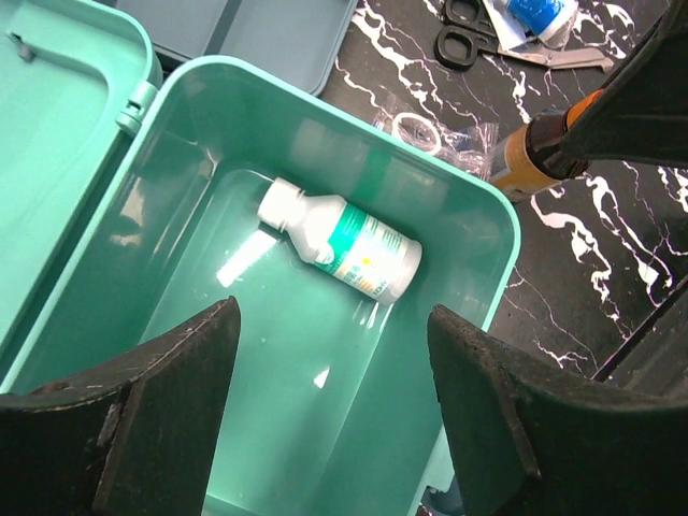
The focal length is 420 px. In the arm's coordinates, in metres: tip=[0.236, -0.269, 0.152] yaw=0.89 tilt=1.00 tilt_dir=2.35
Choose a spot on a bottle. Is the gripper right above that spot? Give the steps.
Bottle: pixel (335, 237)
Going straight down, the gripper lands at: (300, 313)
Offset right in the image ≈ 0.016 m
Offset up in the image ≈ 0.044 m
Image right, in the arm's axes = (cos(yaw), sin(yaw)) = (cos(0.89), sin(0.89)) = (0.629, 0.777)
Image up, in the arm's axes = (-sin(yaw), cos(yaw)) = (-0.777, 0.629)
Move = offset right · image right + offset up · image up = 0.016 · (0.629, 0.777) + 0.044 · (-0.777, 0.629) = (-0.024, 0.040) m
New position = tip + move = (0.236, -0.269) + (-0.024, 0.040) = (0.212, -0.229) m
Distance to move = √((-0.024)² + 0.040²) = 0.047 m
Lined up (within 0.02 m)? 0.047 ≥ 0.02, so no
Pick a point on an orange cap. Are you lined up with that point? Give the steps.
Orange cap: pixel (576, 110)
Going straight down, the gripper lands at: (300, 313)
Offset right in the image ≈ 0.139 m
Offset up in the image ≈ 0.109 m
Image right, in the arm's axes = (cos(yaw), sin(yaw)) = (cos(0.89), sin(0.89)) = (0.629, 0.777)
Image up, in the arm's axes = (-sin(yaw), cos(yaw)) = (-0.777, 0.629)
Move = offset right · image right + offset up · image up = 0.139 · (0.629, 0.777) + 0.109 · (-0.777, 0.629) = (0.003, 0.177) m
New position = tip + move = (0.236, -0.269) + (0.003, 0.177) = (0.239, -0.092) m
Distance to move = √(0.003² + 0.177²) = 0.177 m
Lined up (within 0.02 m)? 0.177 ≥ 0.02, so no
